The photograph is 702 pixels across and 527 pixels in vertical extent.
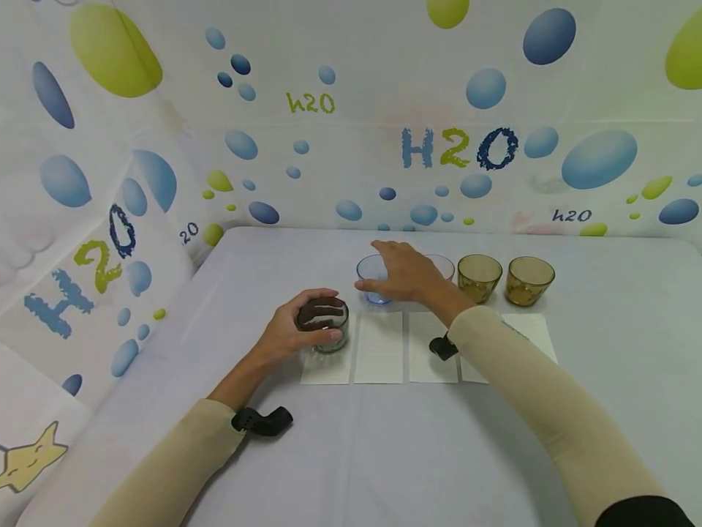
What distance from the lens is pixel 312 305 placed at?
0.534 meters

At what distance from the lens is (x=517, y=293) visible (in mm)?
549

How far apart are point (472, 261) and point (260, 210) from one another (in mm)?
471

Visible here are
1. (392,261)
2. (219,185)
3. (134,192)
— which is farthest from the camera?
(219,185)

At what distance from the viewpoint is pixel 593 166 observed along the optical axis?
23.02 inches

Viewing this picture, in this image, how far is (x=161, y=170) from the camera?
0.673 m

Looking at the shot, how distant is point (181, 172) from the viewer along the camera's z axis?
28.76 inches

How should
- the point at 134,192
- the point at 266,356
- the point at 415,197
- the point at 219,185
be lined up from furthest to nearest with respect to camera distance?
the point at 219,185 > the point at 415,197 > the point at 134,192 > the point at 266,356

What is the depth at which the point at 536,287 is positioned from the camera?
53.5 cm

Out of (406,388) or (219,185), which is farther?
(219,185)

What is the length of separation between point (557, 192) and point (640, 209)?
19.1cm

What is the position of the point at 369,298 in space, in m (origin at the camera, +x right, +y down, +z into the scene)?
(0.034, 0.069, 0.626)

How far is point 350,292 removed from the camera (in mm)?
642

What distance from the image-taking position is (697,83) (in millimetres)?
450

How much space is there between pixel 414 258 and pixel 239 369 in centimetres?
28.3

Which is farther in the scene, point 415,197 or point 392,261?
point 415,197

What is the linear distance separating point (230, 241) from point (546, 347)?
2.114 ft

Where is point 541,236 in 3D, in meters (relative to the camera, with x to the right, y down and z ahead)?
(0.415, -0.065, 0.719)

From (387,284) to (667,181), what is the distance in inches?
23.18

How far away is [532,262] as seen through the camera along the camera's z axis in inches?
22.59

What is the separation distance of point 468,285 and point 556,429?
29.1 centimetres

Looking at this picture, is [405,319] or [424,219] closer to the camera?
[405,319]

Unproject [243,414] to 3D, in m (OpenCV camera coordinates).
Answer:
(-0.129, 0.206, 0.452)
